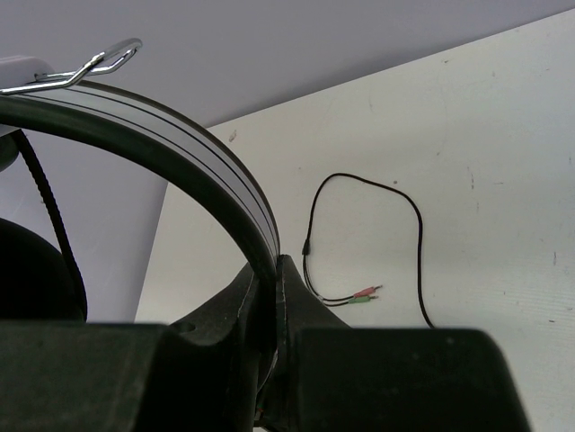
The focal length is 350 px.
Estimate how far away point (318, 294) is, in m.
0.58
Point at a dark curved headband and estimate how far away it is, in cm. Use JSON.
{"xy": [110, 119], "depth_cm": 9.3}
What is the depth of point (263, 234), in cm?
11.3
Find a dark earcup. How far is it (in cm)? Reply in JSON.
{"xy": [37, 285], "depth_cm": 15.8}
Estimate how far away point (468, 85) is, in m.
0.52
